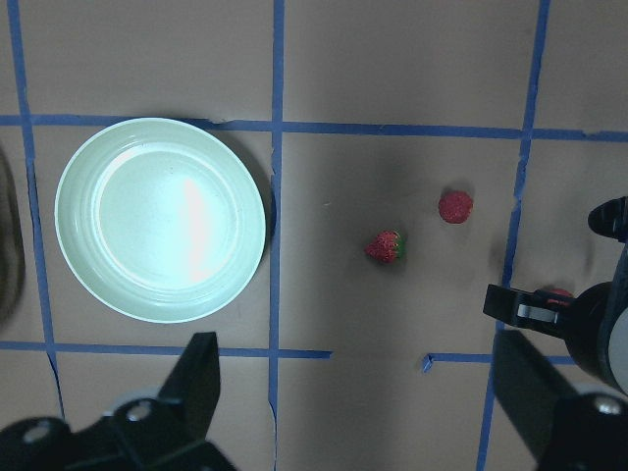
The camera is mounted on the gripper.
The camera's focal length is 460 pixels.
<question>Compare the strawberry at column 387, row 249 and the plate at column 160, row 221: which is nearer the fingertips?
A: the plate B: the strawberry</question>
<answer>B</answer>
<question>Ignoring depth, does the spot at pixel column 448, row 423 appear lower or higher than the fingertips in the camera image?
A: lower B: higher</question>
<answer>A</answer>
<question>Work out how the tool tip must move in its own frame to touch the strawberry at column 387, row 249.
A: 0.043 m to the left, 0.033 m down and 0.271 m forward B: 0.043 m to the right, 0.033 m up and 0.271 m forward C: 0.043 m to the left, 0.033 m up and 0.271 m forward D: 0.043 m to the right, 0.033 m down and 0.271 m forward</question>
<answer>D</answer>
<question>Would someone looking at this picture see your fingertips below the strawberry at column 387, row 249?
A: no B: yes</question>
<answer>B</answer>
